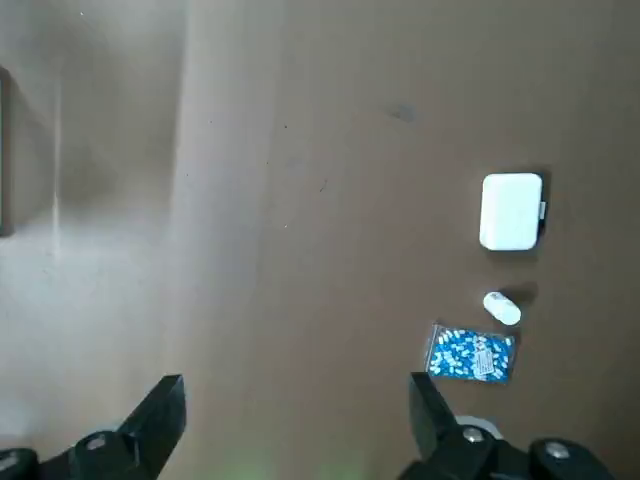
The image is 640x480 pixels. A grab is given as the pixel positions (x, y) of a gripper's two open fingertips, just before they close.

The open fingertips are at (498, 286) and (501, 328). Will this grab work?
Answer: Yes

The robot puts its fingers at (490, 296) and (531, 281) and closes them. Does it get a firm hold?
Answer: No

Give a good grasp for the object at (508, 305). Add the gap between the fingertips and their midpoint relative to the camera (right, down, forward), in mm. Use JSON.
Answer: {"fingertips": [[488, 320], [512, 294]], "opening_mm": 52, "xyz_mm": [268, 99, 576]}

